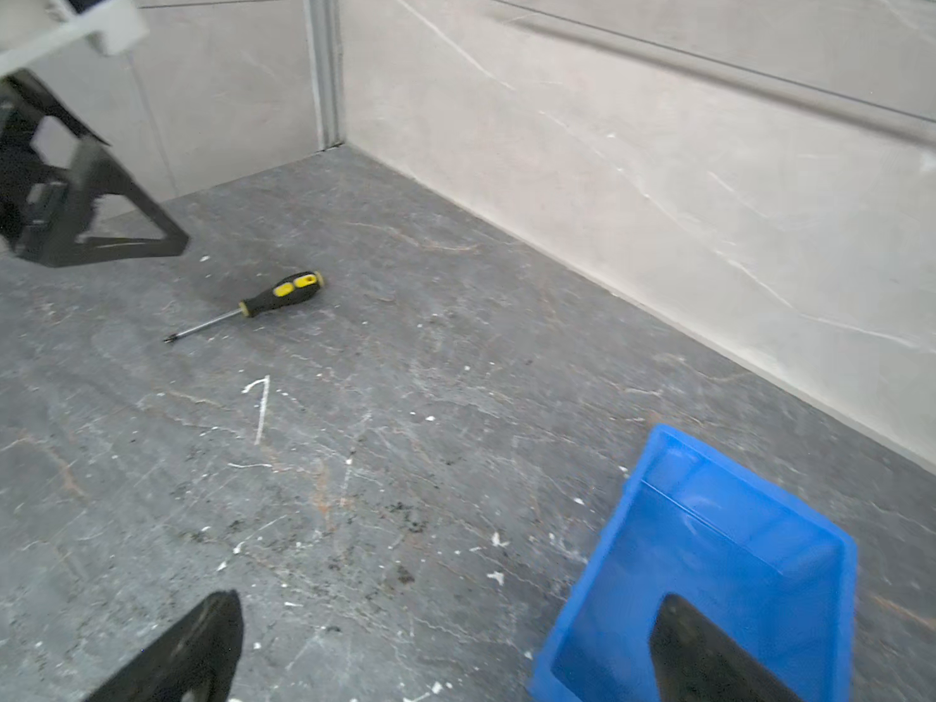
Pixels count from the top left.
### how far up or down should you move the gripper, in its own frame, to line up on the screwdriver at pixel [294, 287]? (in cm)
The up/down offset of the screwdriver at pixel [294, 287] from the tool axis, in the end effector's frame, is 4.1 centimeters down.

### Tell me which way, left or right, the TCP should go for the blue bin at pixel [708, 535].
It's right for the blue bin at pixel [708, 535].

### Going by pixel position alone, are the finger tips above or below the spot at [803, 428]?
The finger tips appear below the spot at [803, 428] in the image.

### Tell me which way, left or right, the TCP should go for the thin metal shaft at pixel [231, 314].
It's left for the thin metal shaft at pixel [231, 314].

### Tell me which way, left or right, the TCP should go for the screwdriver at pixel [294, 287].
It's left for the screwdriver at pixel [294, 287].

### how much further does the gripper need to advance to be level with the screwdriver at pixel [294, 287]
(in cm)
36.2 centimeters along the approach axis.

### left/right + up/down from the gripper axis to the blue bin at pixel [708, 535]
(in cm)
To center the blue bin at pixel [708, 535] on the tool axis, the gripper moves 19.7 centimeters right and 16.3 centimeters down.

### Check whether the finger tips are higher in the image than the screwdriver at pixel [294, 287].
No.

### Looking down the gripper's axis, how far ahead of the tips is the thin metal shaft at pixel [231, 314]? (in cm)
The thin metal shaft at pixel [231, 314]: 34.6 centimeters.

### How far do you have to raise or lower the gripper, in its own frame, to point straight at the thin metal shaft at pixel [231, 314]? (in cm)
The up/down move of the end effector in its own frame that lines it up with the thin metal shaft at pixel [231, 314] is 6.1 centimeters down.

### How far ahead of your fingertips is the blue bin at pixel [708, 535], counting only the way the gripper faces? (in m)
0.168 meters more.

